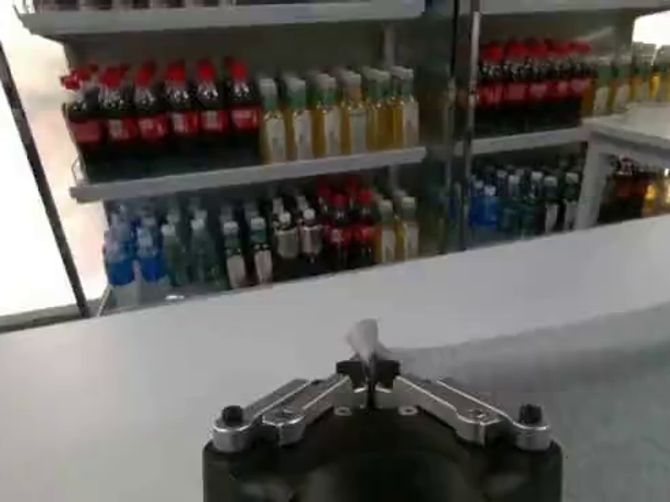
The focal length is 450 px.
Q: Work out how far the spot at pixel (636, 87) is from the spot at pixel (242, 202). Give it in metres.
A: 1.253 metres
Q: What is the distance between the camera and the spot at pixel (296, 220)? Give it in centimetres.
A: 125.1 centimetres
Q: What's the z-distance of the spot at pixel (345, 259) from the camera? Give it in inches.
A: 51.3 inches
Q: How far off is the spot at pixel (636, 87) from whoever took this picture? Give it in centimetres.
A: 136.0 centimetres
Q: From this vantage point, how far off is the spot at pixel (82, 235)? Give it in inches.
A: 66.8 inches
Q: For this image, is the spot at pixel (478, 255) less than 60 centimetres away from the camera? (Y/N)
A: Y
